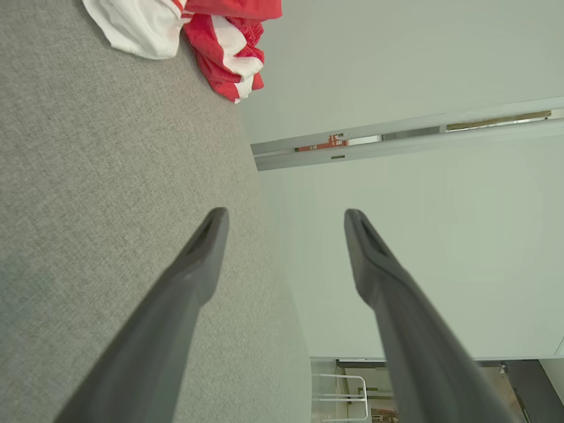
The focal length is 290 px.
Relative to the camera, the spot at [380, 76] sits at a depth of 63.5 cm.
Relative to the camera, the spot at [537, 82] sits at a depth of 59.2 cm.
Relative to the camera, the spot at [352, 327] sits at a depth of 118.2 cm.
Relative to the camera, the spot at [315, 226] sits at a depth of 89.1 cm.
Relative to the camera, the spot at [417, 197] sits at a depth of 78.6 cm.
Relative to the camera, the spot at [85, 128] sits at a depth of 15.3 cm.
